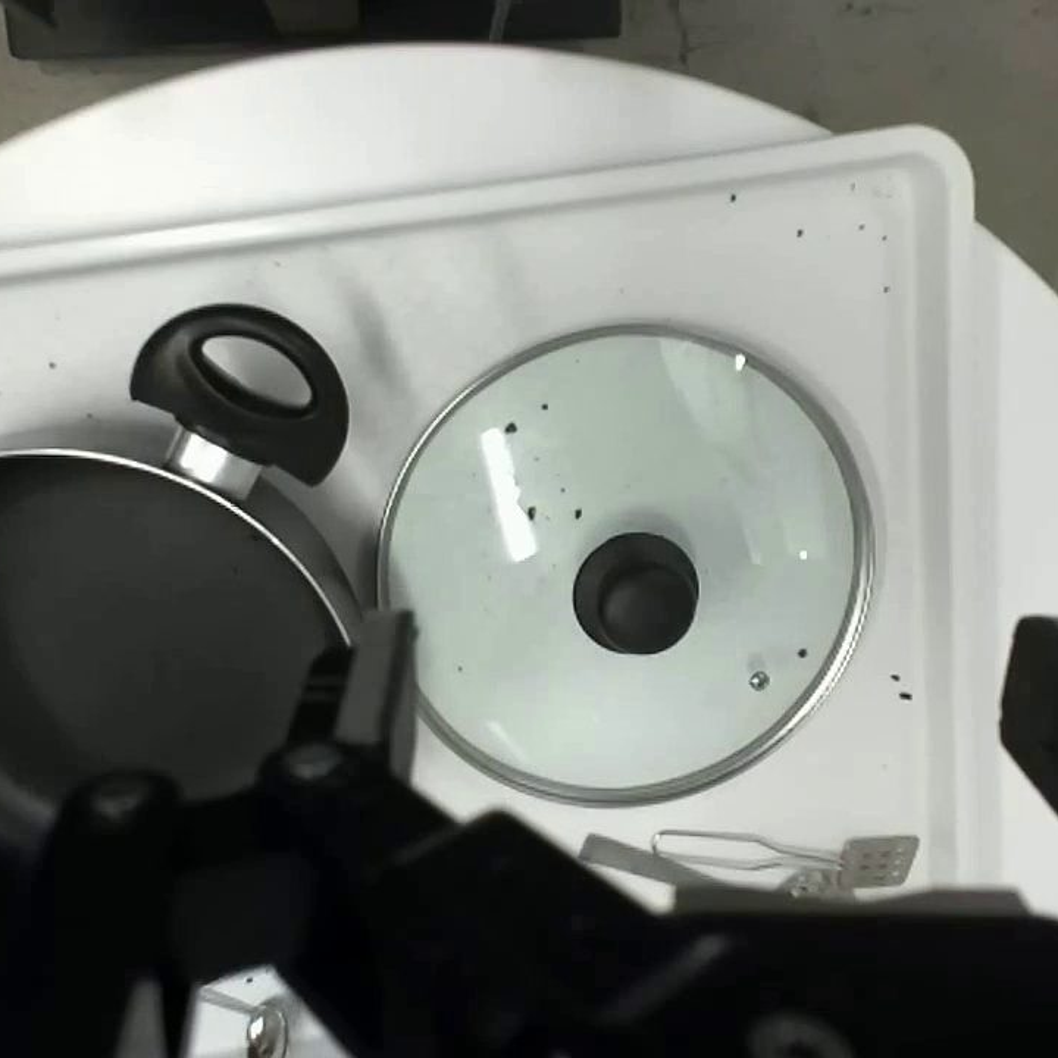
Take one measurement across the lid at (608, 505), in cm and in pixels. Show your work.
Actual size ≈ 24.4 cm
Edges: (551, 343), (707, 783)
Size in pixels = √((707 − 551)² + (783 − 343)²) = 467 px
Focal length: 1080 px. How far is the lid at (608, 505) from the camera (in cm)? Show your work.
Distance = focal length × actual size / size in pixels = 1080 × 24.4 / 467 = 56.4 cm
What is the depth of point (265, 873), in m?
0.11
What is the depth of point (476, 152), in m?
0.50
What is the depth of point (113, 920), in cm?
9.1
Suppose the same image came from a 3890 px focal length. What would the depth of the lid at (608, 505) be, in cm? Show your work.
Distance = focal length × actual size / size in pixels = 3890 × 24.4 / 467 = 203.2 cm
